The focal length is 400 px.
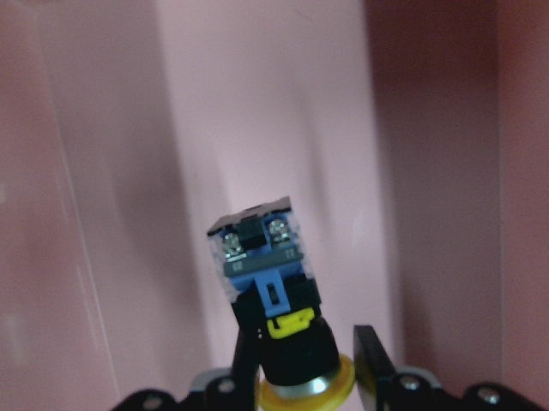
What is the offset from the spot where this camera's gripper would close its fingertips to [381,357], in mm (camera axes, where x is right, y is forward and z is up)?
(22, -30, 8)

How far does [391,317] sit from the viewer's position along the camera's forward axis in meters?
0.212

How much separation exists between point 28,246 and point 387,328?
0.177 metres

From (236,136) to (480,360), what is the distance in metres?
0.178

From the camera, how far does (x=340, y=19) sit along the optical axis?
7.33 inches

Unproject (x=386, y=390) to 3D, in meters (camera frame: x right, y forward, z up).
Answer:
(0.032, 0.114, -0.053)

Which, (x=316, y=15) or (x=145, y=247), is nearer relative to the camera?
(x=316, y=15)

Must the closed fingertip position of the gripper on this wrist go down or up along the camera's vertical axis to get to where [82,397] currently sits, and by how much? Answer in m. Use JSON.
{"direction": "down", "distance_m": 0.036}

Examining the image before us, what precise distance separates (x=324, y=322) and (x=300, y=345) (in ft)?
0.039

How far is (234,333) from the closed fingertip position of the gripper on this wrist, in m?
0.065

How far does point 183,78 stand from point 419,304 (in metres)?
0.167

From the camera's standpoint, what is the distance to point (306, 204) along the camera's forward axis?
0.663 feet

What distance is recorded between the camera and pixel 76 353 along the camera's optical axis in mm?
193

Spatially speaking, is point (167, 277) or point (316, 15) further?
point (167, 277)

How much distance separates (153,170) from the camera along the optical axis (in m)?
0.200

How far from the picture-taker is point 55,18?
0.608 feet

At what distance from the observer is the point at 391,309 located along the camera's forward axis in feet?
0.694

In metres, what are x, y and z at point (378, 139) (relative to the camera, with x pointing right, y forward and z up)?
(0.051, 0.196, 0.033)

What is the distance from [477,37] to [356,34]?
0.057 m

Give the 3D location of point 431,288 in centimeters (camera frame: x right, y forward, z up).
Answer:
(8.2, 20.9, -4.3)

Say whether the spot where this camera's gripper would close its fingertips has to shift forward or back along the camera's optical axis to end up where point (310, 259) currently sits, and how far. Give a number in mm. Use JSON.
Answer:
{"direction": "forward", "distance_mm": 47}

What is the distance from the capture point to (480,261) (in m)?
0.206

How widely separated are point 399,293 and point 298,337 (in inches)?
3.66

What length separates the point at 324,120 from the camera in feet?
0.639
